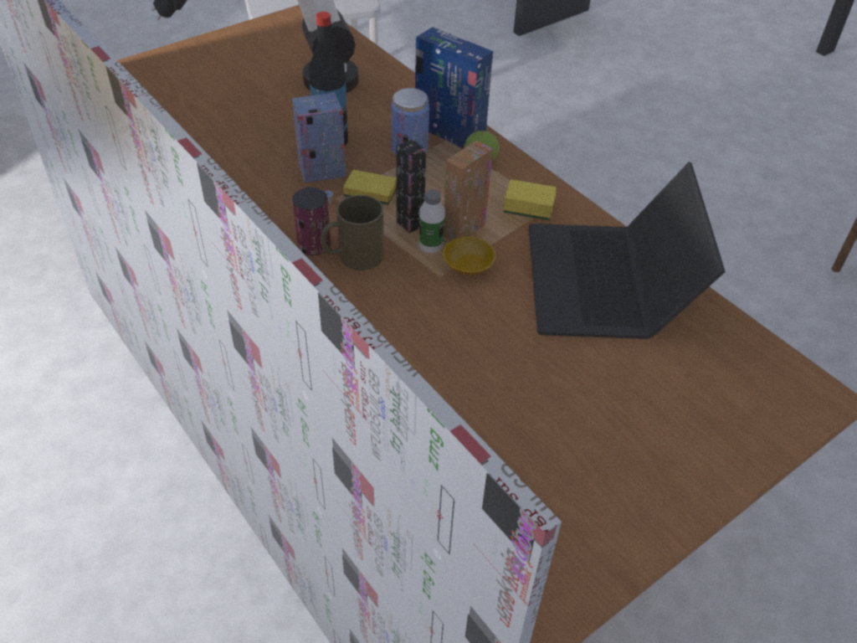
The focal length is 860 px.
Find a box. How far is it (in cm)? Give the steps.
Pixel: (467, 190)
Edge pixels: (461, 236), (470, 144)
Apparent size = √((470 - 461)² + (236 - 144)²) = 92 px
Physical size ≈ 18.5 cm
Depth = focal length × physical size / apparent size = 860 × 18.5 / 92 = 172.9 cm
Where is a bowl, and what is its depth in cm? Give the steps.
Pixel: (469, 255)
Edge pixels: (443, 255), (495, 255)
Apparent size = 495 - 443 = 52 px
Physical size ≈ 10.1 cm
Depth = focal length × physical size / apparent size = 860 × 10.1 / 52 = 167.0 cm
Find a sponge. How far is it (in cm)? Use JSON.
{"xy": [371, 186], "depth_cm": 180.7}
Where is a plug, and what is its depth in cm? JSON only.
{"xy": [163, 8], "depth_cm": 185.7}
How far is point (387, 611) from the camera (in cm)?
135.9
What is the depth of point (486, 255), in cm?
168.8
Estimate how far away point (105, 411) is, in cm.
227.6
